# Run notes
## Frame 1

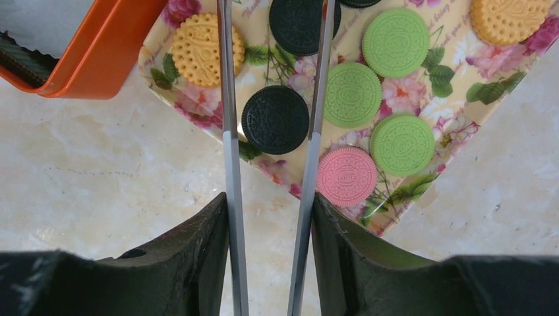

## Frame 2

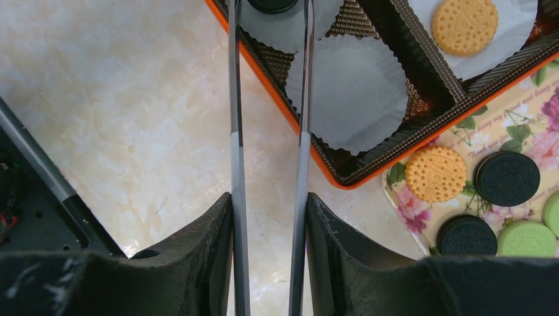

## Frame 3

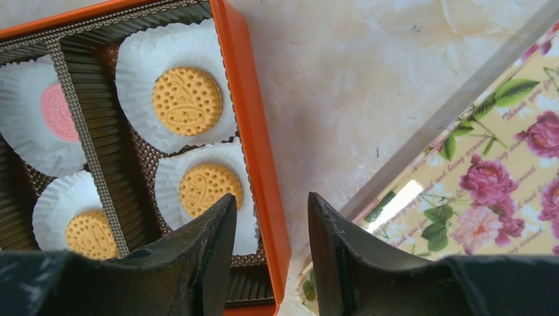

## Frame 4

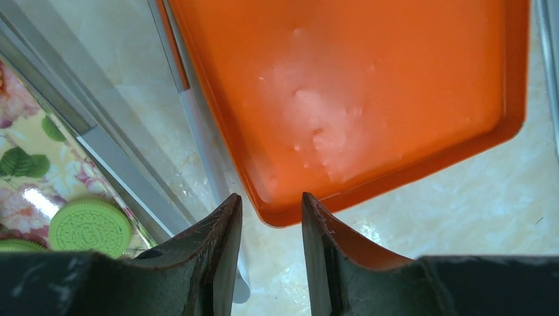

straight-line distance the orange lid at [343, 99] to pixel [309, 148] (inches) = 1.5
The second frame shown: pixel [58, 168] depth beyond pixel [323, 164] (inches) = 2.7
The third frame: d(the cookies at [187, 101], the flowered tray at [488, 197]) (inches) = 8.6
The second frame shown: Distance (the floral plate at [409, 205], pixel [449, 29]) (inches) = 5.7
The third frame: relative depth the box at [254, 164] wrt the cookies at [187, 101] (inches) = -1.4
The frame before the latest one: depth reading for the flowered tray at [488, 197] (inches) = 7.7
